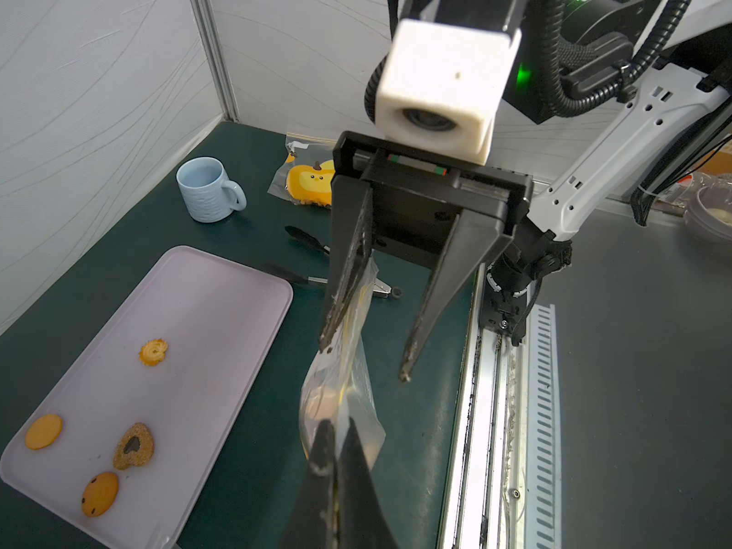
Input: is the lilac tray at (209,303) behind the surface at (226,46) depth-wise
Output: No.
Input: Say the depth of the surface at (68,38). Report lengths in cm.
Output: Around 44.0 cm.
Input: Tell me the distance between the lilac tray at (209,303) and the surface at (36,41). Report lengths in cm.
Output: Around 44.8 cm.
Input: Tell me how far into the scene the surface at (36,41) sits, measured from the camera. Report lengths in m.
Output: Around 0.402 m.
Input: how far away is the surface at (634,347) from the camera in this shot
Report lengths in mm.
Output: Around 534 mm.
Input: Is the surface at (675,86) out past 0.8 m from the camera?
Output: No.
